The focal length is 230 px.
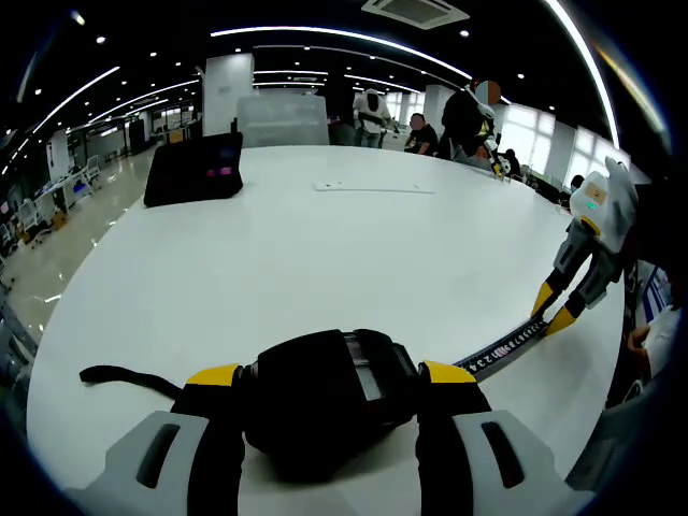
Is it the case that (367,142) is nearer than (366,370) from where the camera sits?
No

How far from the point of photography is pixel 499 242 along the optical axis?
0.36 metres

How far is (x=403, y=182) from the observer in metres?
0.58

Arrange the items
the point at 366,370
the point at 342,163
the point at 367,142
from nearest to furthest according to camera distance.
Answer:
1. the point at 366,370
2. the point at 342,163
3. the point at 367,142

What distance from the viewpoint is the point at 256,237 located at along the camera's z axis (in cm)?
29.1

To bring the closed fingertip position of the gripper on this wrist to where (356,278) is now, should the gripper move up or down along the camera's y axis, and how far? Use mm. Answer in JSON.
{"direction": "up", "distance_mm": 40}

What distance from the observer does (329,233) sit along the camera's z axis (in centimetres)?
31.4

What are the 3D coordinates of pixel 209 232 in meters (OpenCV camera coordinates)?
(-0.189, -0.042, 0.290)

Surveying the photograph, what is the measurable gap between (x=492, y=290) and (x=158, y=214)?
1.877ft

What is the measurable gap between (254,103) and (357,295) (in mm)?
1123

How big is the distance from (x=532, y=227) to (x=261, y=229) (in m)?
0.69

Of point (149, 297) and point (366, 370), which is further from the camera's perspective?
point (149, 297)

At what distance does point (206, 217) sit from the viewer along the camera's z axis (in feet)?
1.08

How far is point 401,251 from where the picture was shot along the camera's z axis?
29.9 cm

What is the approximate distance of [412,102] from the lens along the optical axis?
523.7 cm

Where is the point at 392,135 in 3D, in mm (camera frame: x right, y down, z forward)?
(782, -1834, 2899)

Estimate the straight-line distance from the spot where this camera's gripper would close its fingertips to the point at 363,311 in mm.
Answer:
98

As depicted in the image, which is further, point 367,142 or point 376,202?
point 367,142

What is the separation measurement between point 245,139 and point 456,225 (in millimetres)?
1028

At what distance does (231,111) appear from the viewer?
3.68 meters

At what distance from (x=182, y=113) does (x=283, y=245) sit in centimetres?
592.9

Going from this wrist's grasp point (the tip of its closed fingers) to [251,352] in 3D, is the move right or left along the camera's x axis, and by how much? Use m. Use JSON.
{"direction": "left", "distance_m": 0.073}

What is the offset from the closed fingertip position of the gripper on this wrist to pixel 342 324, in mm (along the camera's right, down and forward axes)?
(-1, -4, 78)

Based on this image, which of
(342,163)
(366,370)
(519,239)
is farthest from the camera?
(342,163)

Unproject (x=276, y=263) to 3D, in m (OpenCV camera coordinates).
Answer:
(-0.070, 0.003, 0.250)

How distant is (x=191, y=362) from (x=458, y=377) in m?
0.18

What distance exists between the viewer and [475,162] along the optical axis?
1191 mm
